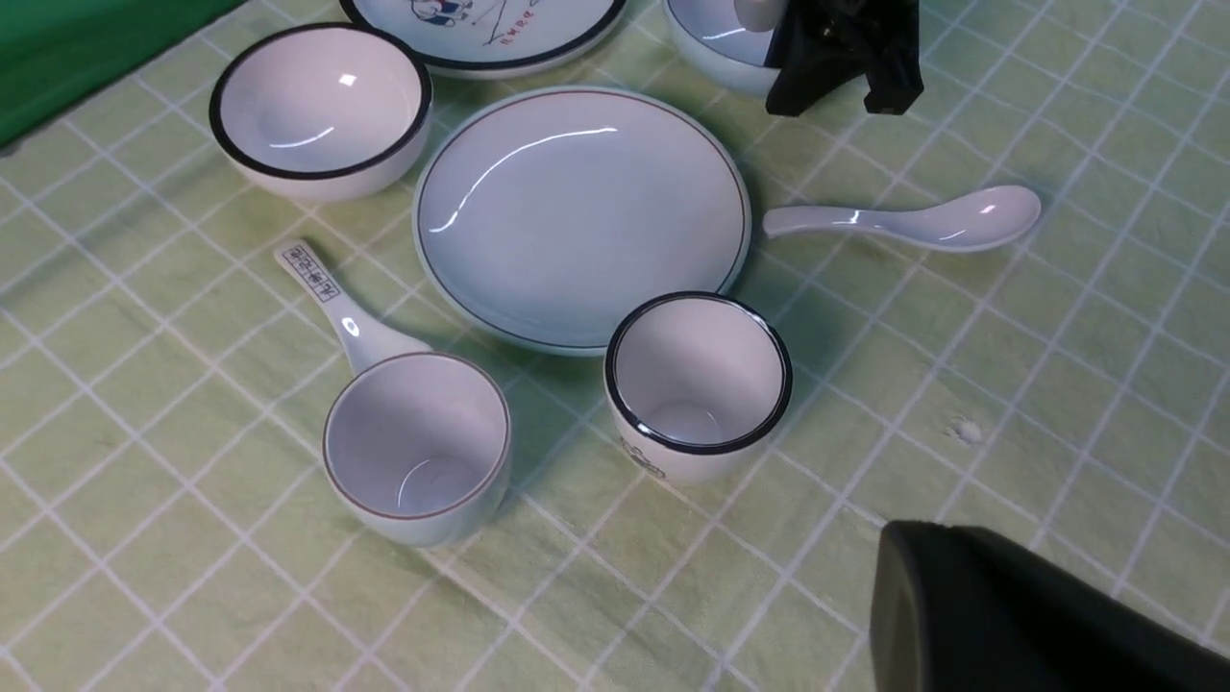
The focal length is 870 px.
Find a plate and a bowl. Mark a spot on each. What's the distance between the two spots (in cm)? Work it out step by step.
Plate: pixel (582, 212), depth: about 48.5 cm
Bowl: pixel (322, 94), depth: about 48.7 cm
Gap in the image plane: about 16.0 cm
Depth gap = 48.7 - 48.5 = 0.2 cm
Total distance = sqrt(gap in the image plane^2 + depth gap^2) = sqrt(16.0^2 + 0.2^2) = 16.0 cm
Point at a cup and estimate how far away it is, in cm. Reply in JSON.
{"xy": [698, 373], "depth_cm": 40.4}
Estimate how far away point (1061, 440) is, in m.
0.432
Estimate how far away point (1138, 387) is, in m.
0.449
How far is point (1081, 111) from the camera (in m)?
0.547
